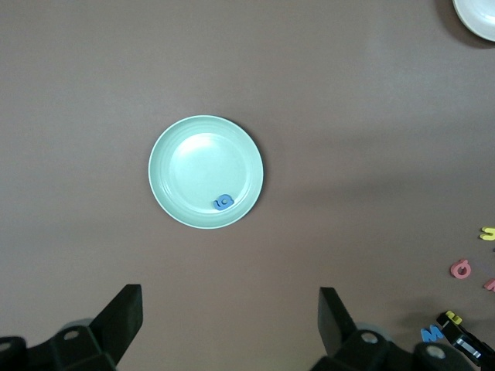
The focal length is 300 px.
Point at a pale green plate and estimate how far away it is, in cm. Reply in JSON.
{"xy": [205, 170], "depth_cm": 53.9}
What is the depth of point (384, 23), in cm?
48.8
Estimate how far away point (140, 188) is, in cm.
55.2
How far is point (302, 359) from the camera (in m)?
0.62
